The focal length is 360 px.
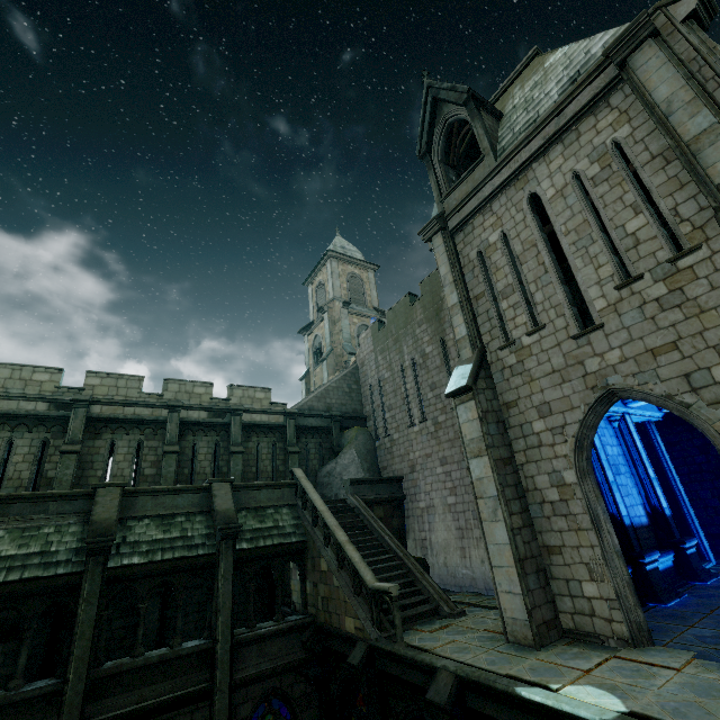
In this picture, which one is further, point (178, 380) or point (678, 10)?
point (178, 380)

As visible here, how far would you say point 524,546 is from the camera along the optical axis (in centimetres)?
874

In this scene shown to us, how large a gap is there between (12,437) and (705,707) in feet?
65.8

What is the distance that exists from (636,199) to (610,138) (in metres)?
1.93

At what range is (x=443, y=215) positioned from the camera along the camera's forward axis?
43.4 ft

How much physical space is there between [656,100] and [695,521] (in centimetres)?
1515

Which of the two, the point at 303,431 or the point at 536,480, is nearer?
the point at 536,480

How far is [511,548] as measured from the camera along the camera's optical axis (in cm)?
851

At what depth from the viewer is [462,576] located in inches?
550

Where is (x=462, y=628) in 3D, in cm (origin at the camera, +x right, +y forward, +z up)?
(281, 984, -733)

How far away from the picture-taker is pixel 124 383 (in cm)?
1616

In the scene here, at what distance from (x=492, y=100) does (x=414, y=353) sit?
38.9 feet

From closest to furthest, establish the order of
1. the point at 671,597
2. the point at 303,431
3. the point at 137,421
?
the point at 671,597 < the point at 137,421 < the point at 303,431

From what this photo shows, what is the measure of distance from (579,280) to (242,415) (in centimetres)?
1549

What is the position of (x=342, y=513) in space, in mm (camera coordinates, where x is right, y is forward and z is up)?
(-746, 15398, -6568)

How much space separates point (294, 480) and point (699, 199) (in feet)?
49.5

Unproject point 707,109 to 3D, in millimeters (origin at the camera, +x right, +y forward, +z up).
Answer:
(6715, 6965, 4843)

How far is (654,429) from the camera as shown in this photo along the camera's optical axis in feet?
51.2

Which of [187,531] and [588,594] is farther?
[187,531]

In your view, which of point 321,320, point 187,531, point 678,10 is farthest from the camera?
point 321,320

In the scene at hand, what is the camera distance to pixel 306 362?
33.0 metres

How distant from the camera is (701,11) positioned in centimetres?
770

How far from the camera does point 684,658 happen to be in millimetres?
6516
